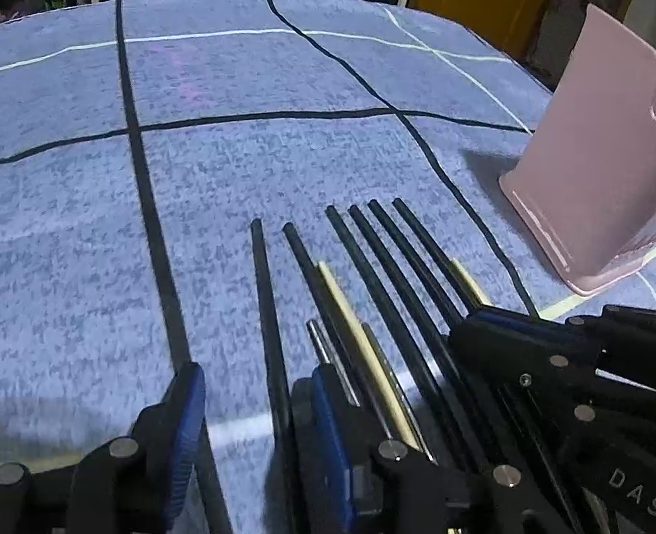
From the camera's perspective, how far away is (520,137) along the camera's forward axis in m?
0.302

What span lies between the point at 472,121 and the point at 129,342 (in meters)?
0.290

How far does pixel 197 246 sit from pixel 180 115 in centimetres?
9.6

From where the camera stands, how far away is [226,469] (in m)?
0.105

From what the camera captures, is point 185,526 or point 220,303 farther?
point 220,303

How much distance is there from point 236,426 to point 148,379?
0.033 metres

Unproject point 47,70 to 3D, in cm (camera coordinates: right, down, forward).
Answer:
(-20.0, -15.2, 20.6)

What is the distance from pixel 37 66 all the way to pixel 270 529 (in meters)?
0.332

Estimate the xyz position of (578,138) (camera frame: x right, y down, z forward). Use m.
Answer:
(0.147, -0.071, 0.180)

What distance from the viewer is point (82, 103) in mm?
188

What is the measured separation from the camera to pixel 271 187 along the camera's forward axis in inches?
7.05

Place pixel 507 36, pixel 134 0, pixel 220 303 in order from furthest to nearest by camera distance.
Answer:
pixel 507 36 → pixel 134 0 → pixel 220 303

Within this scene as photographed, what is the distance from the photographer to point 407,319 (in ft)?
0.513

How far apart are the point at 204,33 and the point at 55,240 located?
24.4cm

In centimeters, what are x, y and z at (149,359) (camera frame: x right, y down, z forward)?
(-5.9, 3.1, 11.7)

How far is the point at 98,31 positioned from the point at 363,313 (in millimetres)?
330

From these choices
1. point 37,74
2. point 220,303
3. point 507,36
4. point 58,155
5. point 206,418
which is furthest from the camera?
point 507,36

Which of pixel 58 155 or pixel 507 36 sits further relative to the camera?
pixel 507 36

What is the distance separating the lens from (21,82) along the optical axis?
192mm

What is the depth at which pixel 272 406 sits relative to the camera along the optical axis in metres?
0.121

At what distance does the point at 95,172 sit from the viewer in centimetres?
15.7

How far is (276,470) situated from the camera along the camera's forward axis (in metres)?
0.109

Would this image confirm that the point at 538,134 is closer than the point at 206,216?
No
